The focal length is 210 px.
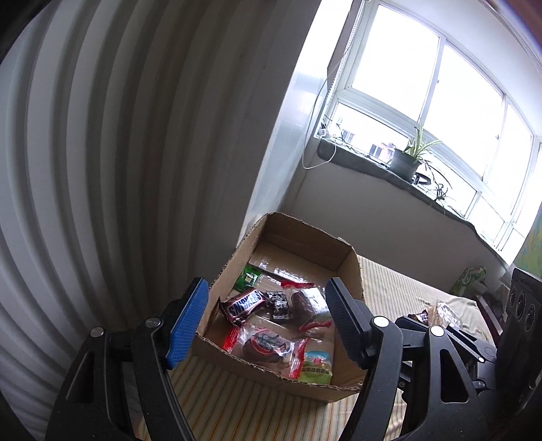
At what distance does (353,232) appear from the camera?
849 mm

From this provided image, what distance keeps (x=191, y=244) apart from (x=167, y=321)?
195mm

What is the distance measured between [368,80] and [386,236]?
118.0cm

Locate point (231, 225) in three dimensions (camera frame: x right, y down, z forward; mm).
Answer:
(-39, -1, 227)

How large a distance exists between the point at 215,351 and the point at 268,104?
0.685 ft

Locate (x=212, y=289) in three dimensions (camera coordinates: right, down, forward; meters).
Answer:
(-0.051, 0.059, 0.185)

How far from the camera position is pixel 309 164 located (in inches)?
31.23

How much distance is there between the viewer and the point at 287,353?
0.562 ft

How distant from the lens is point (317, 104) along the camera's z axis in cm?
51.1

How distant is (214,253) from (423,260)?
100.0cm

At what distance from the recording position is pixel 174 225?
10.03 inches

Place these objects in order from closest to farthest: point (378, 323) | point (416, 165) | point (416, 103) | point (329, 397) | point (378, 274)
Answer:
point (378, 323), point (329, 397), point (378, 274), point (416, 165), point (416, 103)

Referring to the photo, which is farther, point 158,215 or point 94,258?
point 158,215

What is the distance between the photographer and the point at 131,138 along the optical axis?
0.562ft

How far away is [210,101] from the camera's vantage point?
0.577 ft

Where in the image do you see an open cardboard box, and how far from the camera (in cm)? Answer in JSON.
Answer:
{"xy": [298, 237], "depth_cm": 36.1}

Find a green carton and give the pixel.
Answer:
[470,278]

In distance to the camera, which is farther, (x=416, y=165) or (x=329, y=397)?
(x=416, y=165)

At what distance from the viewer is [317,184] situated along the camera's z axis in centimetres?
81.8
